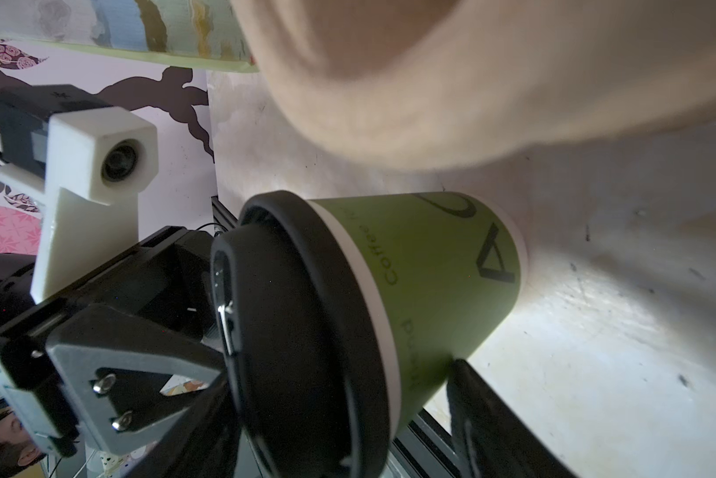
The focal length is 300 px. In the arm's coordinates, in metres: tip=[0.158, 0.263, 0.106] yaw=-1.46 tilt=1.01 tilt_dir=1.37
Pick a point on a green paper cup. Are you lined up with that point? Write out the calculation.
Green paper cup: at (438, 268)
Where the gripper would land if lowered vertically: (503, 293)
Gap right in the picture ≈ 0.014 m (as if seen from straight overhead; perspective puts the point's pixel left of the landing spot)
Gap up in the picture ≈ 0.033 m
Picture right, in the arm's axes = (cos(yaw), sin(yaw)) = (cos(-1.46), sin(-1.46)) = (0.111, -0.994)
Picture up, in the arm's axes = (-sin(yaw), cos(yaw)) = (0.994, 0.111)
Move = gap right × picture right + gap up × picture up = 0.014 × (0.111, -0.994) + 0.033 × (0.994, 0.111) = (0.034, -0.010) m
Target = tip + move = (0.158, 0.263) + (0.034, -0.010) = (0.192, 0.253) m
Length of the move = √(0.034² + (-0.010)²) = 0.035 m
Lined up (within 0.02 m)? 0.035 ≥ 0.02, so no
